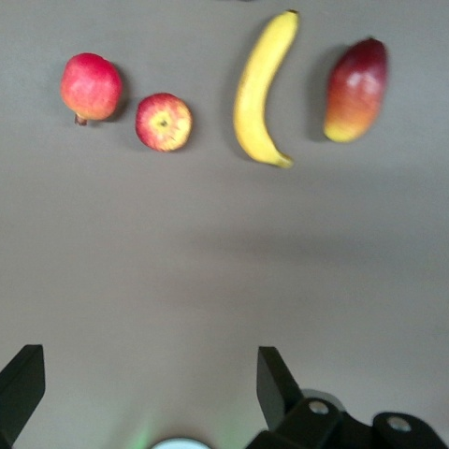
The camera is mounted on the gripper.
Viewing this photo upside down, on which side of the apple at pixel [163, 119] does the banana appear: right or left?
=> Left.
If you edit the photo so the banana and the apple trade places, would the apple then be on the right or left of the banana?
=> Right.
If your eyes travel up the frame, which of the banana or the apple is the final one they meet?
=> The banana.
